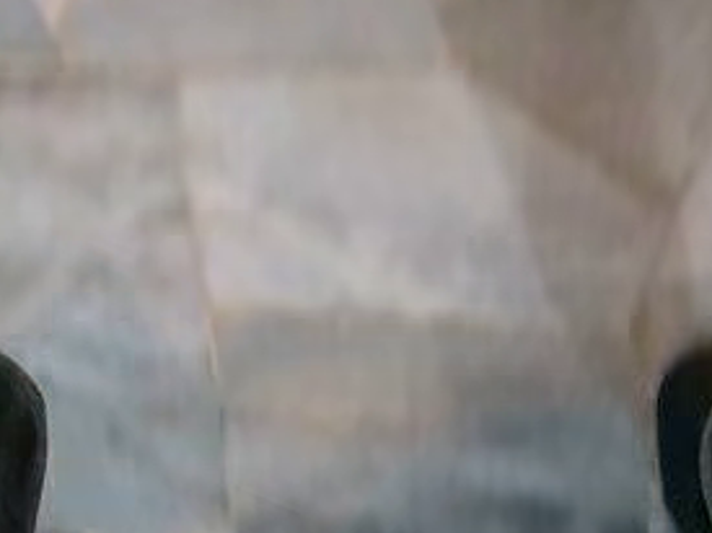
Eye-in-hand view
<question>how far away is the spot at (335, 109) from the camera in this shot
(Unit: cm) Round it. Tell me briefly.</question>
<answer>Estimated at 68 cm.</answer>
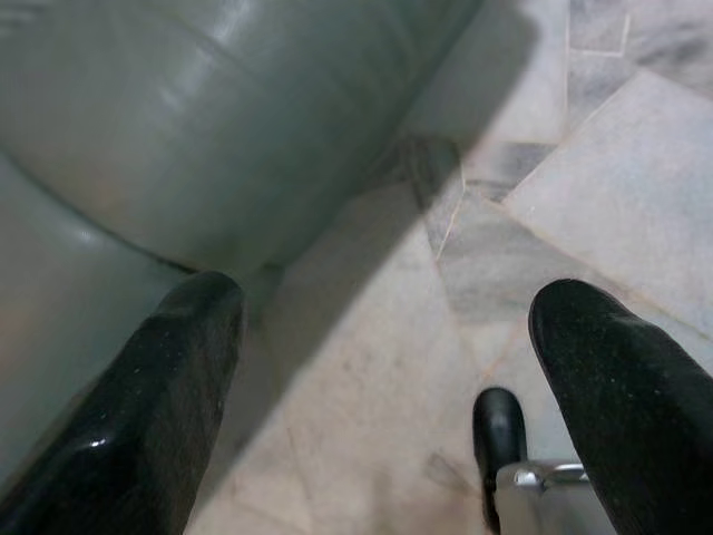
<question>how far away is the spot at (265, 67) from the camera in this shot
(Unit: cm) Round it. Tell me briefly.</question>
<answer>Estimated at 32 cm.</answer>
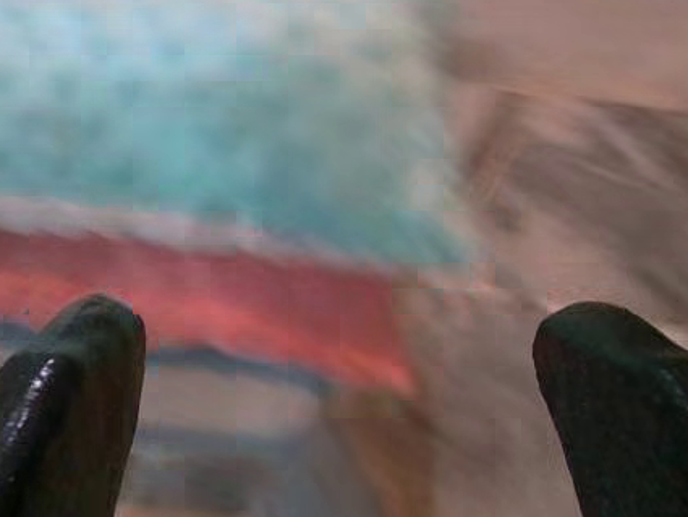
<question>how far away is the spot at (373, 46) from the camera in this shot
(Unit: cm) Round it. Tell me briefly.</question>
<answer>Estimated at 25 cm.</answer>
